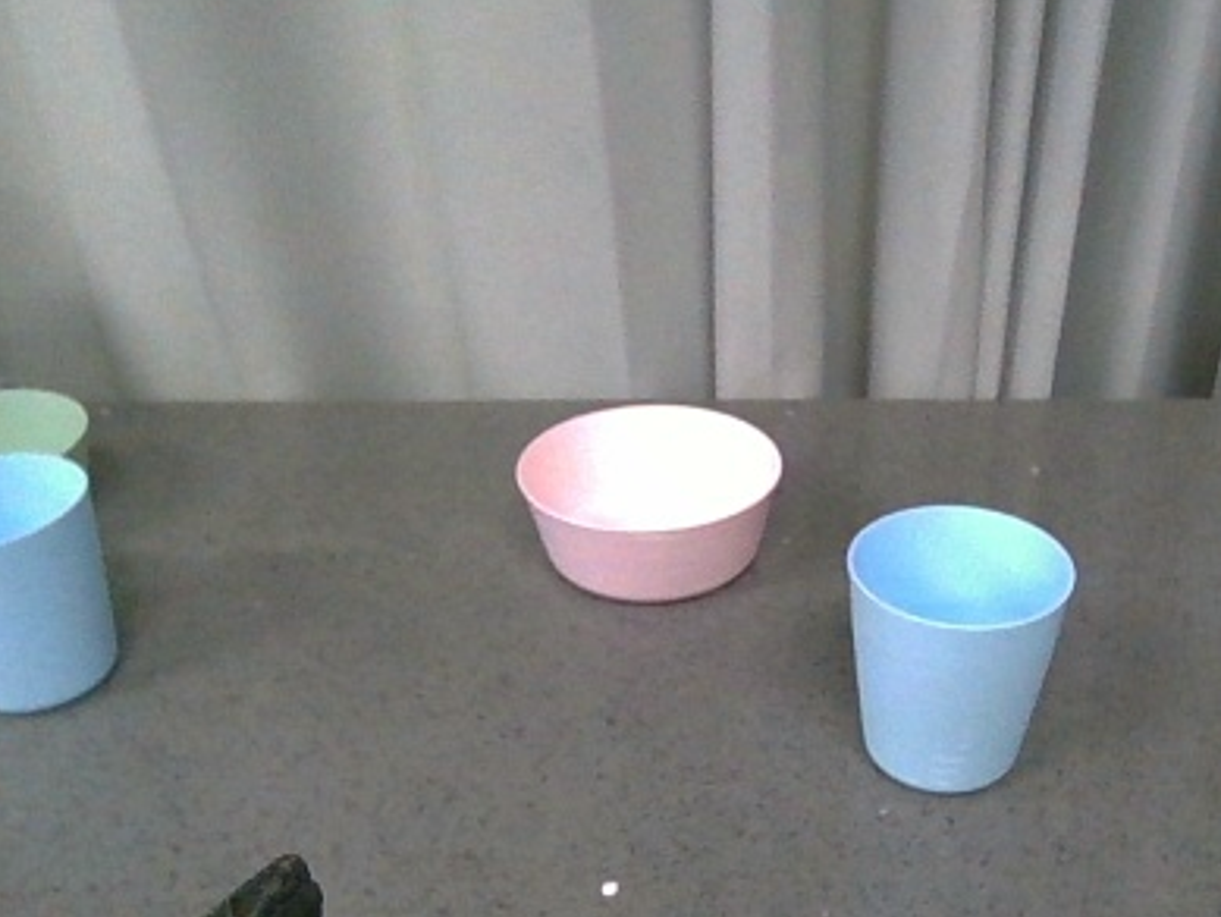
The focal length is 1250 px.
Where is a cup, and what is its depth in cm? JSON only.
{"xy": [962, 588], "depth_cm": 47.3}
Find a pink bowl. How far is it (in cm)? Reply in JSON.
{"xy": [648, 497], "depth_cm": 63.9}
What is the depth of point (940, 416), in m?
0.755
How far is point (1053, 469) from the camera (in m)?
0.692
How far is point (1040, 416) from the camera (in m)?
0.756
